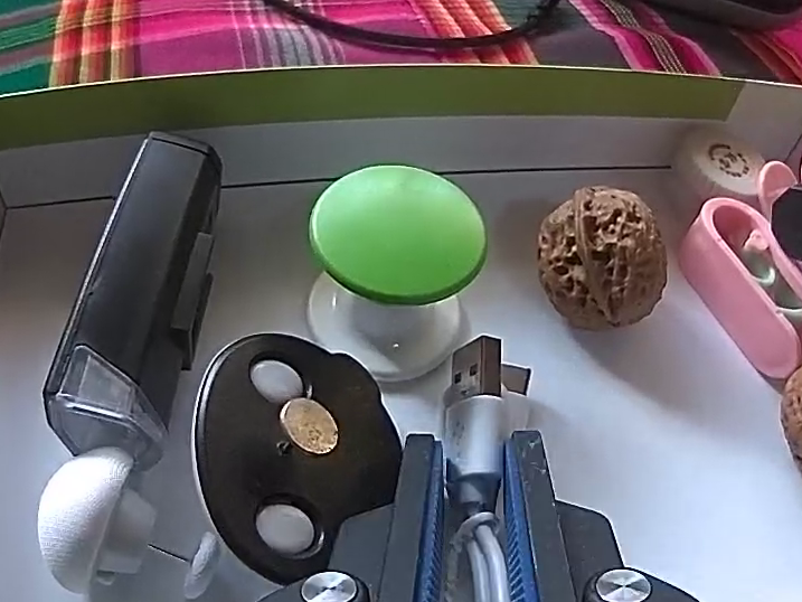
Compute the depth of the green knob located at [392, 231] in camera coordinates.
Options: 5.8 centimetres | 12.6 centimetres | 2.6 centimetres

12.6 centimetres

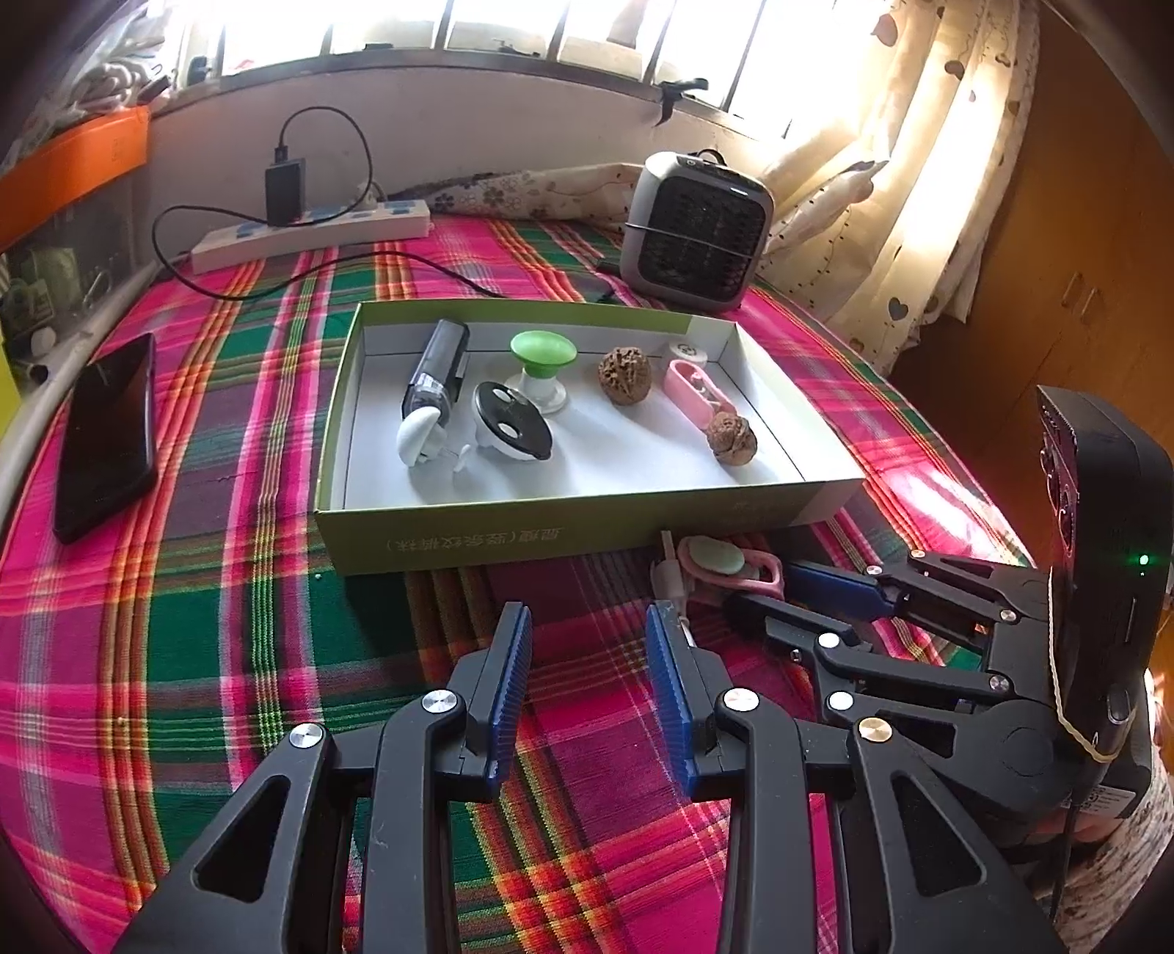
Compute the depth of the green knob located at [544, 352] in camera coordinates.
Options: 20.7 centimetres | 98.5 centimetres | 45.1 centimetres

20.7 centimetres

